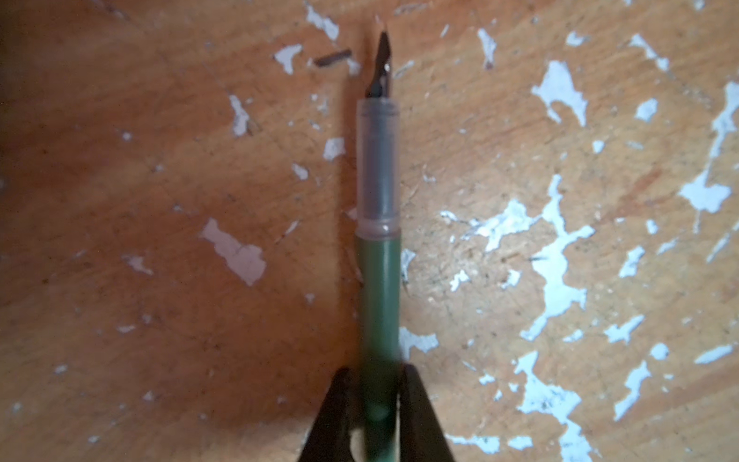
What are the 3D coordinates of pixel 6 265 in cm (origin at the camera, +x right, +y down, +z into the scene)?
(-9.0, 0.8, 7.9)

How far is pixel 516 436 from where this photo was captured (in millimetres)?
116

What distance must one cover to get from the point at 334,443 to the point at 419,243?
0.159ft

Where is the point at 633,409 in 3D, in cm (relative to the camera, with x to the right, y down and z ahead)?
(9.5, 6.0, 11.9)

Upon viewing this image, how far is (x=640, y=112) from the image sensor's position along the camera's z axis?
87 mm

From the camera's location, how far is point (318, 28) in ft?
0.235

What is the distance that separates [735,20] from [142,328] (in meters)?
0.182

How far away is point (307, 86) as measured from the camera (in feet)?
0.246

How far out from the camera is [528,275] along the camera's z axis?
0.321ft

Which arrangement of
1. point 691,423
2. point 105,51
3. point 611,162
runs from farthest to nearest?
point 691,423
point 611,162
point 105,51

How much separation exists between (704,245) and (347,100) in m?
0.122

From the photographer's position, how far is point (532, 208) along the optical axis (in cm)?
9.2

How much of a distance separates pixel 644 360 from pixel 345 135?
0.125m

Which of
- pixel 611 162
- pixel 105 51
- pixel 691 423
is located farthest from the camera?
pixel 691 423

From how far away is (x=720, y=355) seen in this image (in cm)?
11.6

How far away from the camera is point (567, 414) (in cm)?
11.5

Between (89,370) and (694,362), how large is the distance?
194 millimetres

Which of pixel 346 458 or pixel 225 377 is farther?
pixel 225 377

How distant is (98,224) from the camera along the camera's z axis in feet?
0.259

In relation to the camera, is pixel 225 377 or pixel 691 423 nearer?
pixel 225 377

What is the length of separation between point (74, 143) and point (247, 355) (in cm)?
6.6

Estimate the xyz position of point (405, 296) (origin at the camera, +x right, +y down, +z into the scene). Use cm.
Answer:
(1.1, 1.7, 9.5)

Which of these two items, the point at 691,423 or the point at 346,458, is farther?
the point at 691,423
